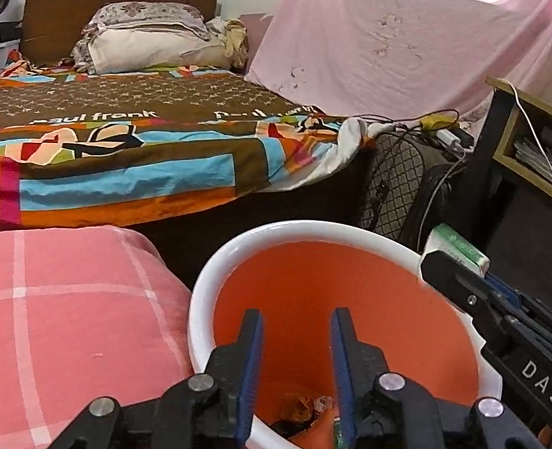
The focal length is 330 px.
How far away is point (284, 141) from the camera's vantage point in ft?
2.244

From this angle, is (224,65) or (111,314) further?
(224,65)

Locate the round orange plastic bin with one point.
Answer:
(343, 304)

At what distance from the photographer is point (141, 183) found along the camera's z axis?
51.8cm

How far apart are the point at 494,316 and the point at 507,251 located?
36.23 inches

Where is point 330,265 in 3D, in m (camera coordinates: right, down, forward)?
(0.060, 0.045, 0.358)

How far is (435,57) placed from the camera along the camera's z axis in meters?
0.887

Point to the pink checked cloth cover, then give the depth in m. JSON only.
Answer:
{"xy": [22, 326], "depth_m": 0.146}

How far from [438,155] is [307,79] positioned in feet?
2.814

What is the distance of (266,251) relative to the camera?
0.315 meters

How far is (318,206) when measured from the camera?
742 mm

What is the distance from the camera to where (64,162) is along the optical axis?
1.502ft

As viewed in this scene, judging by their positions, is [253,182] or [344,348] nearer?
[344,348]

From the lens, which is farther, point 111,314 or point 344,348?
point 111,314

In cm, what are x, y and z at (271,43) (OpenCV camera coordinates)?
(-3.5, -93.3, 151.8)

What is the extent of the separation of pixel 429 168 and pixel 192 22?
168.9 centimetres

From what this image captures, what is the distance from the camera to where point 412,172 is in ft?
2.251

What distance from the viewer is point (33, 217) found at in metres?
0.412

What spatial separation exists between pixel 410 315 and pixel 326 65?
4.047 feet
